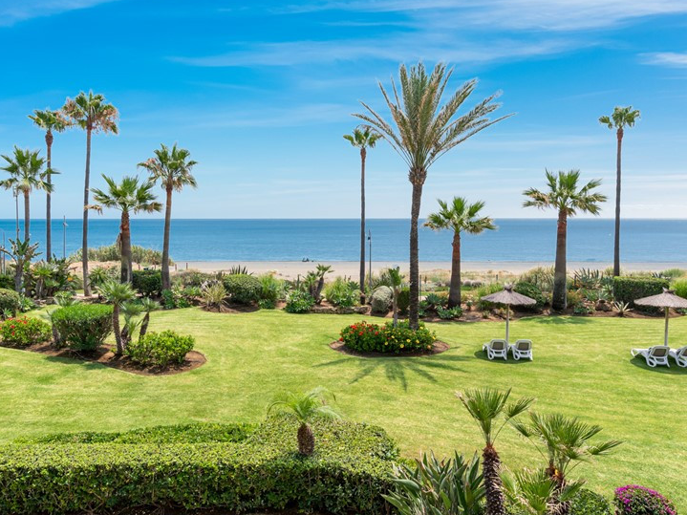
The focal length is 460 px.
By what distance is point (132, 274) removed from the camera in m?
25.7

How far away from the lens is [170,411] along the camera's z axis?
10.7 m

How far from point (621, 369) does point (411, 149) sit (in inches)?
394

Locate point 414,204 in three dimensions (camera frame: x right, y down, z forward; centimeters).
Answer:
(266, -200, 1774)

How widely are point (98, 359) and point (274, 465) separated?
940 centimetres

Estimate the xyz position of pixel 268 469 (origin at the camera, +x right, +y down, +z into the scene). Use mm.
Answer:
(-1158, 3220, 7043)

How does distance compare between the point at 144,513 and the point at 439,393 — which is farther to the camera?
the point at 439,393

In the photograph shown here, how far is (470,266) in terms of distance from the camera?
70.6m

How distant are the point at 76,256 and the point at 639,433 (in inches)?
1448

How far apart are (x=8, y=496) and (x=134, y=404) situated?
14.3 ft

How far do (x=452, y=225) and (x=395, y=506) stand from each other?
18.5 metres

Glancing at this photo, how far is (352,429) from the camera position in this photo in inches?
339

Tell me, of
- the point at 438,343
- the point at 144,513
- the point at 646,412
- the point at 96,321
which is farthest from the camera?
the point at 438,343

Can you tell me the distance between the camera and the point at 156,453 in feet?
23.4

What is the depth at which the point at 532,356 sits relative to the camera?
15.6 metres

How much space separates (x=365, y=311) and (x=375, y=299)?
0.83 meters

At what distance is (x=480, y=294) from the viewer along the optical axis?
24.6 metres

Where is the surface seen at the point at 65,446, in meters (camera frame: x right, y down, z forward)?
(-4.53, 3.08, 7.37)

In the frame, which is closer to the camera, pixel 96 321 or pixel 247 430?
pixel 247 430

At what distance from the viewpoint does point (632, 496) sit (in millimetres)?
6636

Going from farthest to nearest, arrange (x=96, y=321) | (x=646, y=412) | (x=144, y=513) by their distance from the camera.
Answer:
(x=96, y=321) > (x=646, y=412) > (x=144, y=513)

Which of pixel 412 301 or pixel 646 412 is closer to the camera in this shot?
pixel 646 412

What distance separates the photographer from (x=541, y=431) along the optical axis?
522cm
